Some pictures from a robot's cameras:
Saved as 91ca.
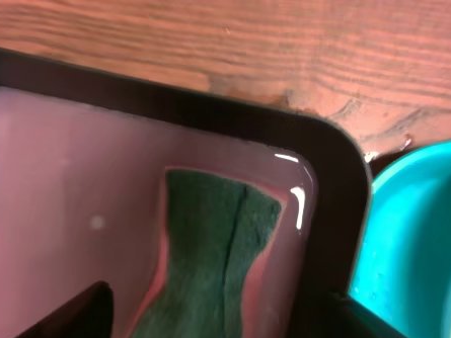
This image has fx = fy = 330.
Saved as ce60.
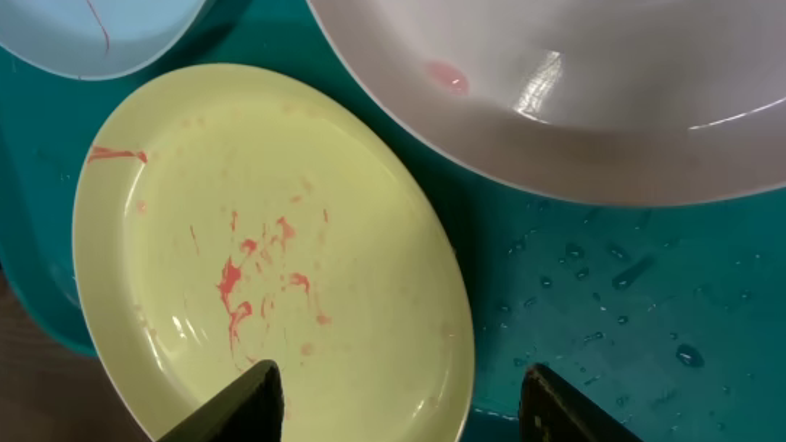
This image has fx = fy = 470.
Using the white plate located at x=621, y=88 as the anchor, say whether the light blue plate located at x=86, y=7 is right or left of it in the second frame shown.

left

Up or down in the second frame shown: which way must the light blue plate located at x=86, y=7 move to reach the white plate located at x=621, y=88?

down

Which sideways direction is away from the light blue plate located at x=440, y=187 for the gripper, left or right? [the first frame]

left

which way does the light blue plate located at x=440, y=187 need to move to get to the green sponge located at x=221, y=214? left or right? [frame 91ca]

left

